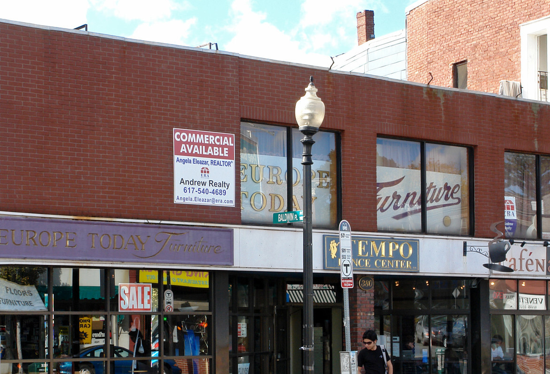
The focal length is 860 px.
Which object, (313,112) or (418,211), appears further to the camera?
(418,211)

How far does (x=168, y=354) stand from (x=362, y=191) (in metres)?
5.33

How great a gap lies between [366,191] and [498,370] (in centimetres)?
530

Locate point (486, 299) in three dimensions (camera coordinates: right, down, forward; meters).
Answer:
(4.66, 2.48, 19.14)

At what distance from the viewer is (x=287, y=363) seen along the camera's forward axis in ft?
60.5

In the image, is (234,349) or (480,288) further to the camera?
(480,288)

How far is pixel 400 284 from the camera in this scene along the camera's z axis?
63.3ft

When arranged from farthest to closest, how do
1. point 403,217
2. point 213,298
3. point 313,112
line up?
point 403,217 > point 213,298 > point 313,112

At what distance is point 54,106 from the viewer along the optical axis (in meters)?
14.3

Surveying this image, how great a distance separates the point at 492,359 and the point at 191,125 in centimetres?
880

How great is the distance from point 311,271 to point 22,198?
4.87 m

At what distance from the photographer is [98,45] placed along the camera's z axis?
1486cm

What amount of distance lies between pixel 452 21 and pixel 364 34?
855 centimetres

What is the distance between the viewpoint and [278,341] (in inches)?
710

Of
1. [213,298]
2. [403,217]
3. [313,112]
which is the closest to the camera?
[313,112]

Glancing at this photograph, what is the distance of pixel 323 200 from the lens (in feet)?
57.1

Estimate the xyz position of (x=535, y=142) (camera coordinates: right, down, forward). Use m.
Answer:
(6.04, -1.03, 20.29)

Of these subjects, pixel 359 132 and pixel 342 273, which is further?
pixel 359 132

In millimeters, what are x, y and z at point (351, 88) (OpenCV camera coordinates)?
(1570, -2018, 17805)

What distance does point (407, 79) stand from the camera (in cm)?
2741

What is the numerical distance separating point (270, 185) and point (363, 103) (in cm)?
284

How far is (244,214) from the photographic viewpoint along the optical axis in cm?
1636

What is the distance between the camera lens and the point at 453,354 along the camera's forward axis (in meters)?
19.2
